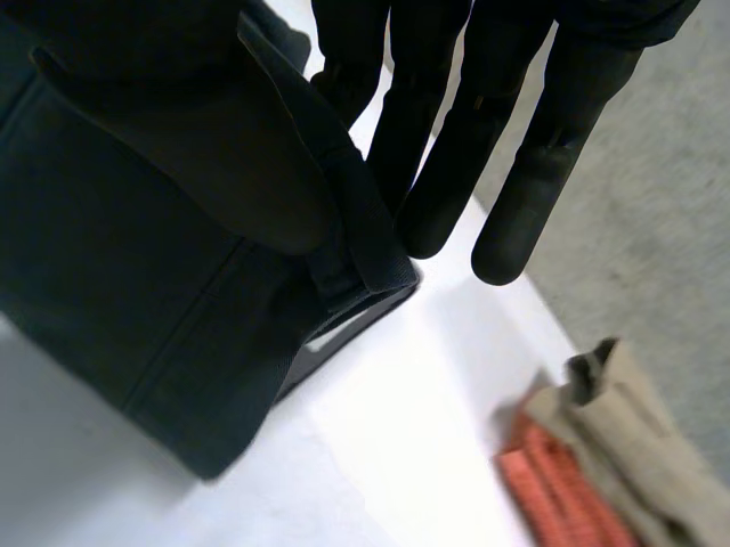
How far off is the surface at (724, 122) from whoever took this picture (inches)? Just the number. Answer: 21.8
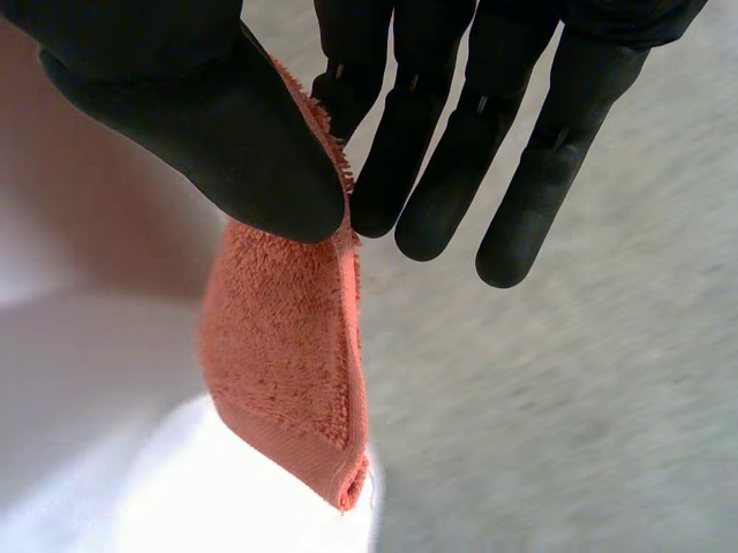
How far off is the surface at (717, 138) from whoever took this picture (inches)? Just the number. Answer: 19.0
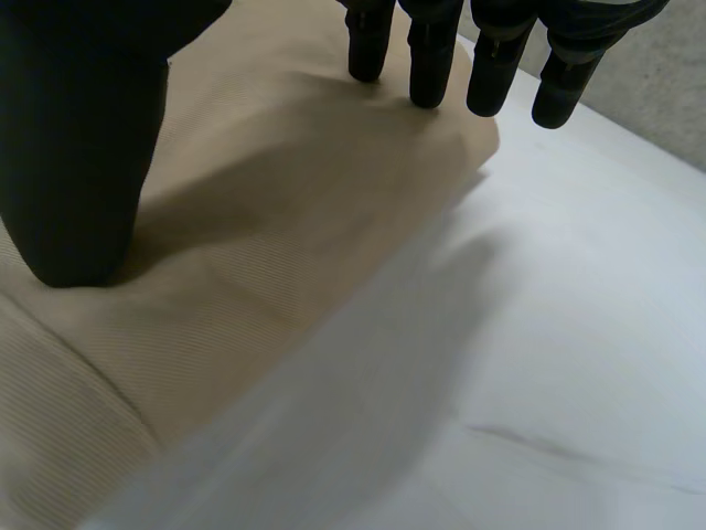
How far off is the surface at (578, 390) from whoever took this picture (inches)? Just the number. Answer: 6.1
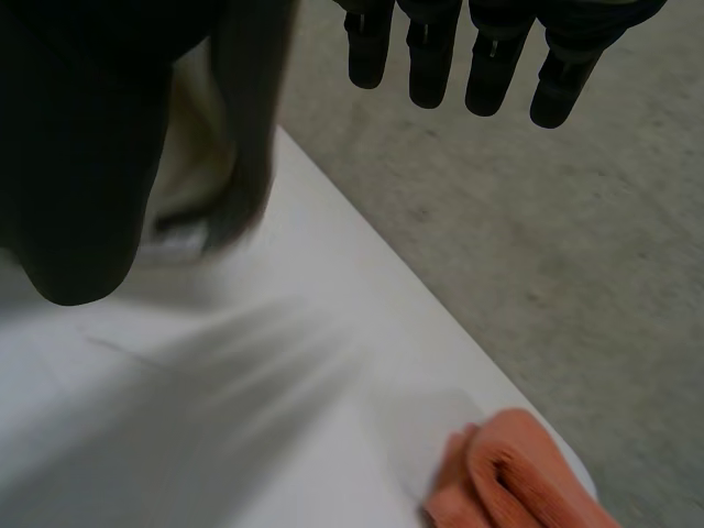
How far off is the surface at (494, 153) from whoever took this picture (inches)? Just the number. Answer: 24.4
